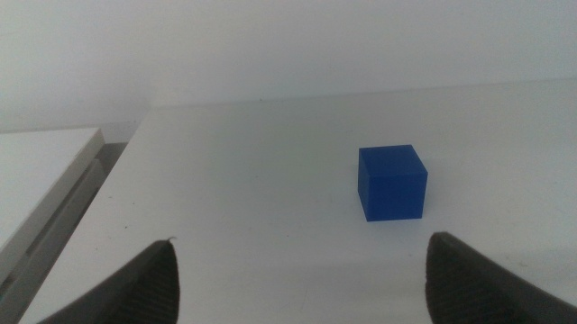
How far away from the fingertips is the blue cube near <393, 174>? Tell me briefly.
Roughly 24.6 cm.

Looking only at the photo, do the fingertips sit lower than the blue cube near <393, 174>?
Yes.

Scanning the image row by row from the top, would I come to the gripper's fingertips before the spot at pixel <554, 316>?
Yes.

